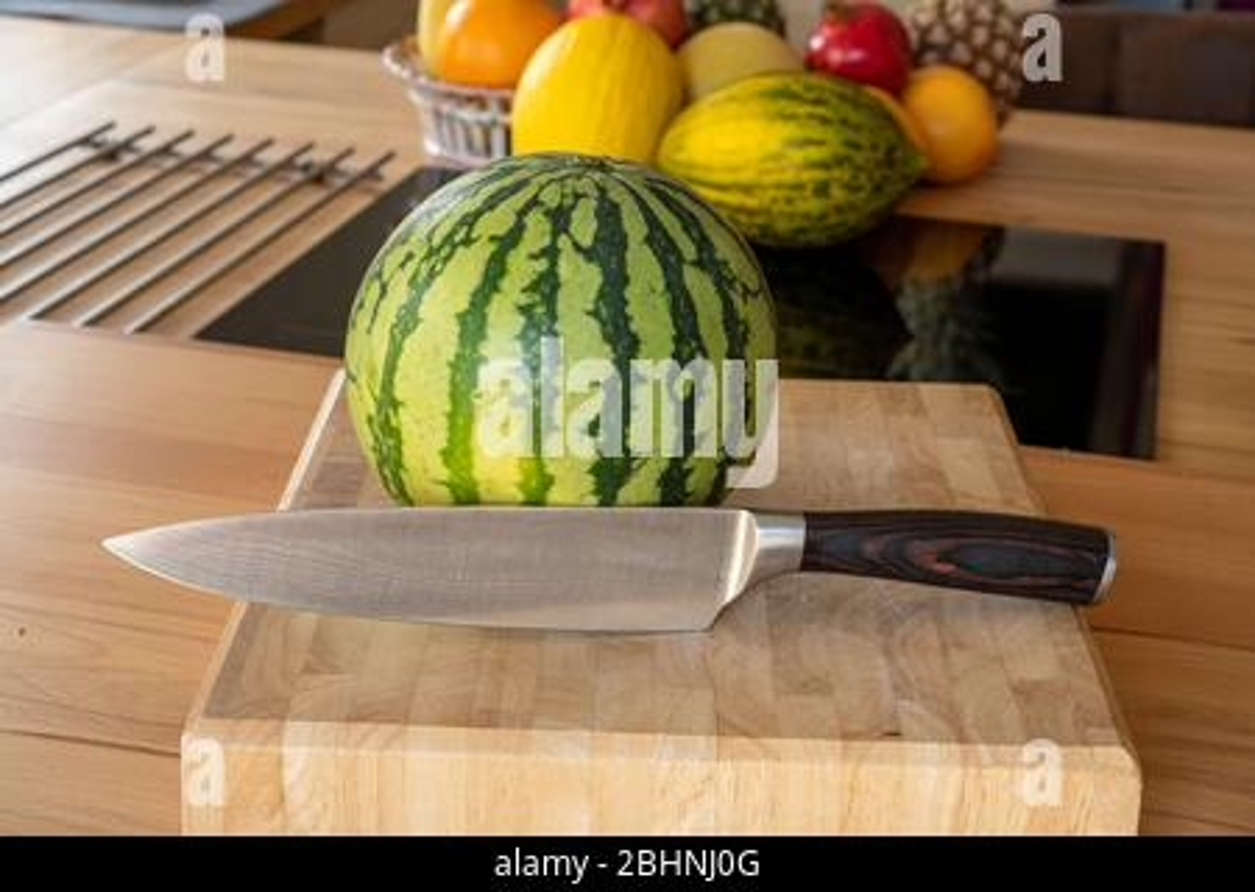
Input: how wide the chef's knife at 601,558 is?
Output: Best guess: 0.05 meters.
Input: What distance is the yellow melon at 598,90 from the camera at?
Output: It's 1.61 meters away.
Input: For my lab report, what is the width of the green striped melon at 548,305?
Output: roughly 0.17 meters
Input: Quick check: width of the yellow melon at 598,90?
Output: About 0.09 meters.
